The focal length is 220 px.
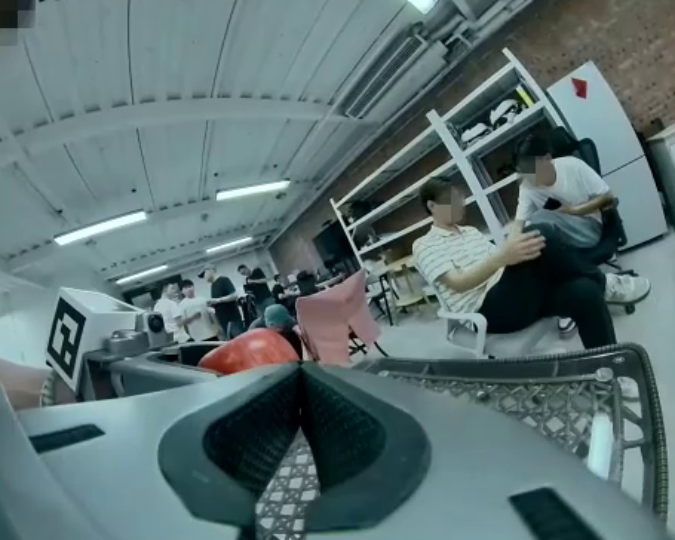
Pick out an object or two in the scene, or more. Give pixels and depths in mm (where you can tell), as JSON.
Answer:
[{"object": "low metal lattice table", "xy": [534, 398]}, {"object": "apple", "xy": [249, 353], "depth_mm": 131}]

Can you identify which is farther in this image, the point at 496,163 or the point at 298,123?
the point at 298,123

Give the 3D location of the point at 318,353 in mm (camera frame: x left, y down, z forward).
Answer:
(128, 605, 1576)

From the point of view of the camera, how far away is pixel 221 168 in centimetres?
254.3

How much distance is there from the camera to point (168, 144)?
66.16 inches

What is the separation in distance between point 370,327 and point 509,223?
1.92 metres

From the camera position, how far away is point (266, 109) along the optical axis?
5.958 ft

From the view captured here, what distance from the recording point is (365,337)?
5.727 feet

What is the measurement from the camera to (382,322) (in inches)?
121.92

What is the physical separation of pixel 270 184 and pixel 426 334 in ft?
8.93

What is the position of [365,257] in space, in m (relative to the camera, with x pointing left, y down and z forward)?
(-0.458, -0.200, 3.645)

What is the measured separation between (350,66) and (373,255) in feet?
8.58

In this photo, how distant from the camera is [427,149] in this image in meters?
2.56

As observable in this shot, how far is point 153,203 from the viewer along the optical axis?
7.881 feet

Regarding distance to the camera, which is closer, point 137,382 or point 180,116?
point 137,382

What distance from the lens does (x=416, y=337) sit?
2.25 meters

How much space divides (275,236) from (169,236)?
89.80 inches

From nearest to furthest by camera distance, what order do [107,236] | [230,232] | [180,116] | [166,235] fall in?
[180,116] < [107,236] < [166,235] < [230,232]
